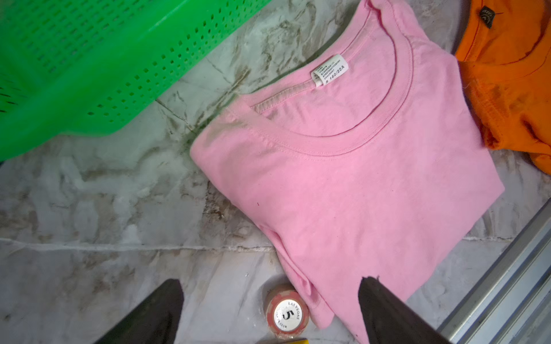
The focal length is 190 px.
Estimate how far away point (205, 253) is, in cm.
18.1
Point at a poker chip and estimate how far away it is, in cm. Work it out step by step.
Pixel: (286, 314)
Endpoints: (267, 322), (304, 301)
Size in pixels = √((304 - 267)² + (322 - 301)²) = 43 px
Physical size ≈ 3.6 cm
Depth = focal length × physical size / size in pixels = 190 × 3.6 / 43 = 15.9 cm
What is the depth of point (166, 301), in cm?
7.7
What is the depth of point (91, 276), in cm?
16.7
